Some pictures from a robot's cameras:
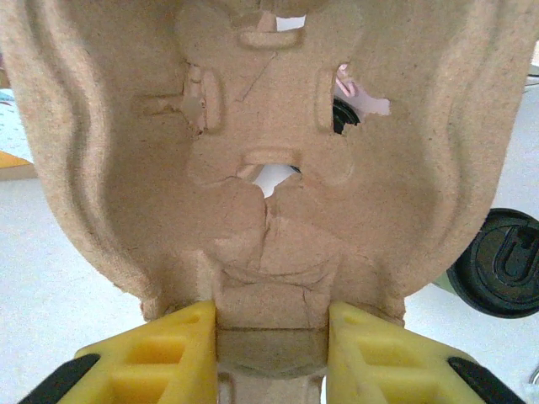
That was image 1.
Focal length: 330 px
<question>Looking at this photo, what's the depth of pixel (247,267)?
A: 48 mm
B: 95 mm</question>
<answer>B</answer>
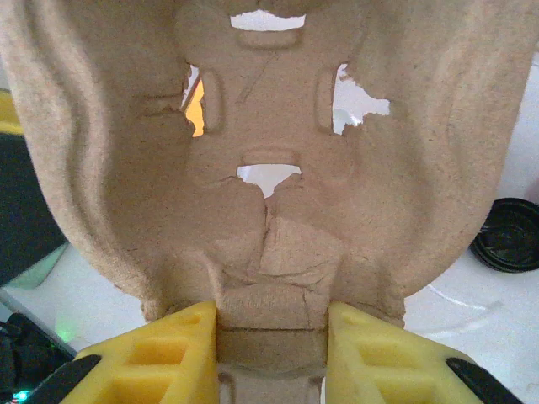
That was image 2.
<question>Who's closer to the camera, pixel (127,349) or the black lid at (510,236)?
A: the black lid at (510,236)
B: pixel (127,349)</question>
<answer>B</answer>
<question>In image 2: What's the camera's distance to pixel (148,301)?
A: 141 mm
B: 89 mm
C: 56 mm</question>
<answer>B</answer>
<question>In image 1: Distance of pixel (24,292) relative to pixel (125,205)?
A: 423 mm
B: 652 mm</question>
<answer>A</answer>
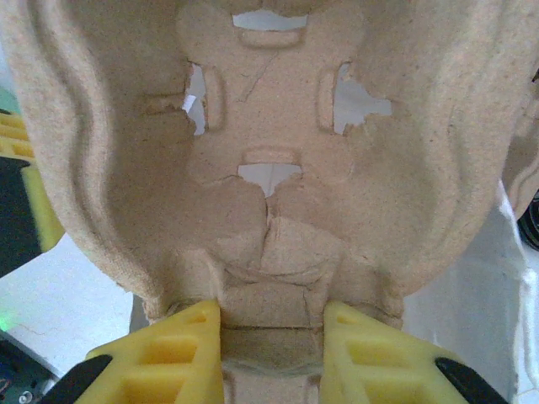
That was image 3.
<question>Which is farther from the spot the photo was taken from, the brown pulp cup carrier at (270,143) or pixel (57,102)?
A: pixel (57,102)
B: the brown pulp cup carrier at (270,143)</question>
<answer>B</answer>
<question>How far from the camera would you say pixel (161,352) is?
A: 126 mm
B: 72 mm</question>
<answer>B</answer>
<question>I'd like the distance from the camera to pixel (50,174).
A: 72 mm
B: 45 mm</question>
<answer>A</answer>
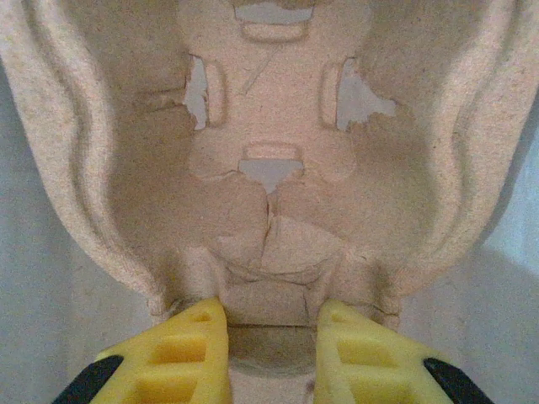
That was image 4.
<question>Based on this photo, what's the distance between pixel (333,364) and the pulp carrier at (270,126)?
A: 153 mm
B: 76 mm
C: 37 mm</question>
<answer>B</answer>
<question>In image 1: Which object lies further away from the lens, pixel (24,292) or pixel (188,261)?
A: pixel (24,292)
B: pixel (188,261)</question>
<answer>A</answer>
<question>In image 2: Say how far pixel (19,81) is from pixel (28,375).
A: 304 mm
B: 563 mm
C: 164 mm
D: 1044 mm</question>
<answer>B</answer>
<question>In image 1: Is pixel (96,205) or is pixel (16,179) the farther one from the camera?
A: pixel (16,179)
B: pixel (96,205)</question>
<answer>A</answer>
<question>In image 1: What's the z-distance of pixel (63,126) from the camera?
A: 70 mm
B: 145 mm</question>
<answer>A</answer>
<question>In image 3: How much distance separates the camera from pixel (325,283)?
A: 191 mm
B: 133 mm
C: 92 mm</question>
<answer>C</answer>
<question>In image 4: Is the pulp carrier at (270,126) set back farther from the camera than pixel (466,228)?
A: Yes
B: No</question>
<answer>A</answer>
